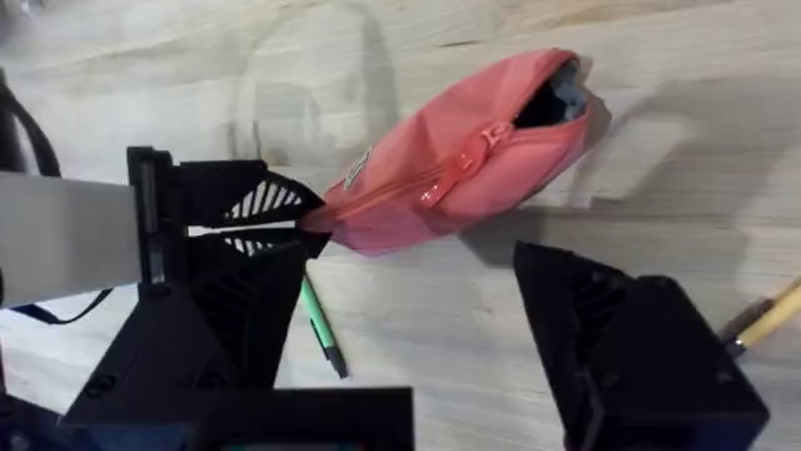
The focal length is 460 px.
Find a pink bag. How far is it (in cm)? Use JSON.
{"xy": [473, 154], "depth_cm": 27.9}
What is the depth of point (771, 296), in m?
0.287
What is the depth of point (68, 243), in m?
0.208
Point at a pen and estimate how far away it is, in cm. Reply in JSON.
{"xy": [313, 306], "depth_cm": 44.3}
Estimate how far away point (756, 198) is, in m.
0.284
